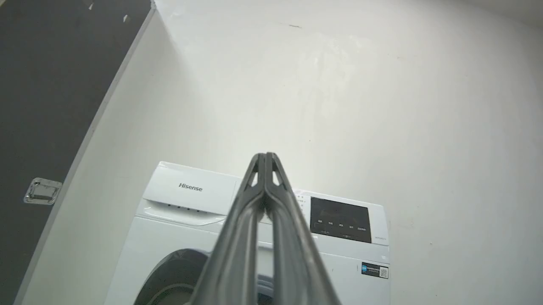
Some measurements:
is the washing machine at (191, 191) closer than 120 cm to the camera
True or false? True.
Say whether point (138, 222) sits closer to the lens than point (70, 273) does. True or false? True.
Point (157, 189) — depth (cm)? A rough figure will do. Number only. 48
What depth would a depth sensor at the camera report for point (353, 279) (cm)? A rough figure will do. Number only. 45
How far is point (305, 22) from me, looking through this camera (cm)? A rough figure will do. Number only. 117
